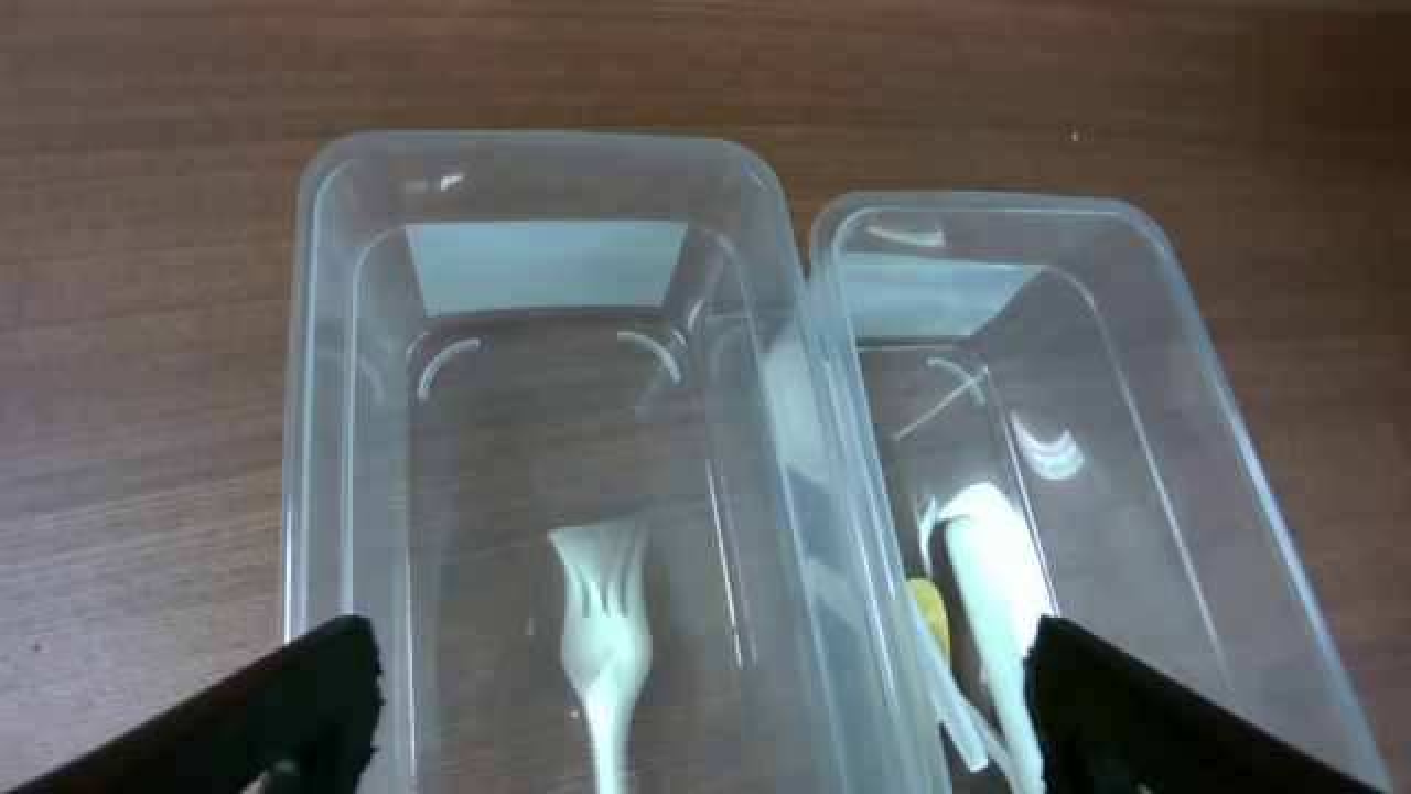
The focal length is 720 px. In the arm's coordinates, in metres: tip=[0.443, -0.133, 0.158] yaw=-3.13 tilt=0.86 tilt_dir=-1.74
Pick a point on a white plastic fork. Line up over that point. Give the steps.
White plastic fork: at (605, 651)
Where the gripper would land: (602, 673)
Error right in the image ≈ 0.000 m
Error up in the image ≈ 0.007 m
Image right, in the arm's axes = (cos(yaw), sin(yaw)) = (cos(-3.13), sin(-3.13)) = (-1.000, -0.012)
Image up, in the arm's axes = (-sin(yaw), cos(yaw)) = (0.012, -1.000)
Move = error right × image right + error up × image up = 0.000 × (-1.000, -0.012) + 0.007 × (0.012, -1.000) = (0.000, -0.007) m
New position = tip + move = (0.443, -0.133) + (0.000, -0.007) = (0.443, -0.140) m
Distance to move = √(0.000² + (-0.007)²) = 0.007 m
Lined up already (within 0.02 m)? 0.007 < 0.02, so yes
